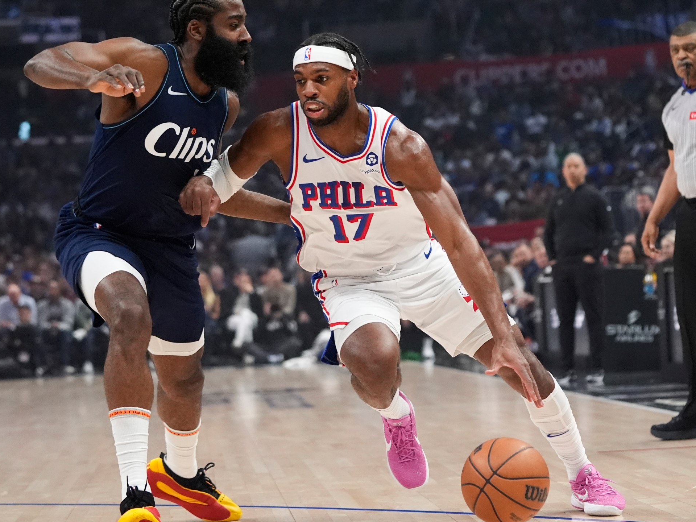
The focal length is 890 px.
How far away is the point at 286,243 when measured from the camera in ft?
59.3

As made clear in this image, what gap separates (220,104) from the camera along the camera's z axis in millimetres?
3912

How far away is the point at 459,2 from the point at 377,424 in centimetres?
1962

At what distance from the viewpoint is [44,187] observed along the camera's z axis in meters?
20.6

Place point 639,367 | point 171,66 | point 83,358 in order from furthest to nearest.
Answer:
point 83,358, point 639,367, point 171,66

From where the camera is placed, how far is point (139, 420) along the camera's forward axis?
3268 mm

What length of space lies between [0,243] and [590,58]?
14.6 m

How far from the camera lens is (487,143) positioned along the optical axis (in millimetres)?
21258

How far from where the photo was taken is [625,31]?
72.9 feet

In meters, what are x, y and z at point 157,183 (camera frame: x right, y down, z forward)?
(-0.80, -0.32, 3.71)

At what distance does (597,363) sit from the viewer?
29.9ft

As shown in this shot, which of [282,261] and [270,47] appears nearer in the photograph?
[282,261]

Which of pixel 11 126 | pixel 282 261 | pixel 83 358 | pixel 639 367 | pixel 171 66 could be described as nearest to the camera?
pixel 171 66

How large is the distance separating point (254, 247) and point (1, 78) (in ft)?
30.9

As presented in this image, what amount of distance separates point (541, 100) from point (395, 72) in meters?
3.72

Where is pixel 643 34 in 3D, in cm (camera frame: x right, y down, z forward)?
(718, -552, 2208)

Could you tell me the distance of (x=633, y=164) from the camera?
18540mm

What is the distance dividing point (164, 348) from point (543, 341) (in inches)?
305

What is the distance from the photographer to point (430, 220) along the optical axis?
11.8 feet

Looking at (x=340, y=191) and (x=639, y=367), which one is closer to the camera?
(x=340, y=191)

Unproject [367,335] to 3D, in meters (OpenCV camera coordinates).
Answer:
(0.08, 0.31, 3.76)

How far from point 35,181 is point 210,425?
15.6m
